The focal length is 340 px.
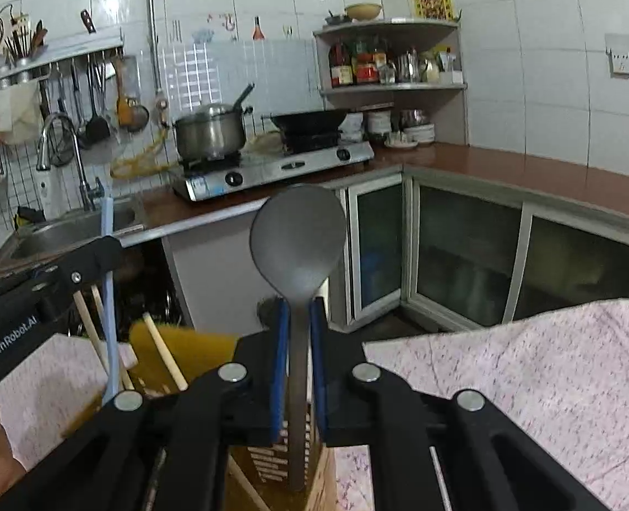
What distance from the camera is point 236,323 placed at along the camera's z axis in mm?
1138

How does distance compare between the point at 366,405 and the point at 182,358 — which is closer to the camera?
the point at 366,405

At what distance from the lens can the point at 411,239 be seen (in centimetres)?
135.7

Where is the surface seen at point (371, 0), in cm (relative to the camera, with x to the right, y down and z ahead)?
(36.2, -148.4, 156.5)

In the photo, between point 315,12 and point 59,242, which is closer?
point 59,242

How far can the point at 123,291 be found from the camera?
1158mm

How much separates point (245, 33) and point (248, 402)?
63.75 inches

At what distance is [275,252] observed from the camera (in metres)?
0.113

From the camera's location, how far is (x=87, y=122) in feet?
3.123

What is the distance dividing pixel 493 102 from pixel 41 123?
6.464 ft

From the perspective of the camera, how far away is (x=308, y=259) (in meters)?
0.114

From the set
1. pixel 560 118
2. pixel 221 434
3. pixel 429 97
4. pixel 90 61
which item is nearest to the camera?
pixel 221 434

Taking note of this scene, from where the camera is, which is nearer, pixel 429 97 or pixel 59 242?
pixel 59 242

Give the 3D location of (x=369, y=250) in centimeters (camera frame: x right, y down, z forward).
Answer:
(21.4, -1.7, 131.5)

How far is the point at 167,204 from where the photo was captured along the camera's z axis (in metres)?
1.035

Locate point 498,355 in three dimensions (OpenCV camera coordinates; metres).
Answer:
(0.212, 0.121, 0.341)

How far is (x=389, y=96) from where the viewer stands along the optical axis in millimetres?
1707

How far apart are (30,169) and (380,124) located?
66.23 inches

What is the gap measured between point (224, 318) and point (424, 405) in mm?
1086

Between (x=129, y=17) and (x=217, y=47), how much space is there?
0.431 meters

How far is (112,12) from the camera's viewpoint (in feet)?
3.068

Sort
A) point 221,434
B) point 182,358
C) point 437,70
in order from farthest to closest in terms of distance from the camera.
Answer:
point 437,70
point 182,358
point 221,434

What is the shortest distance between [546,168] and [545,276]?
44.4 cm
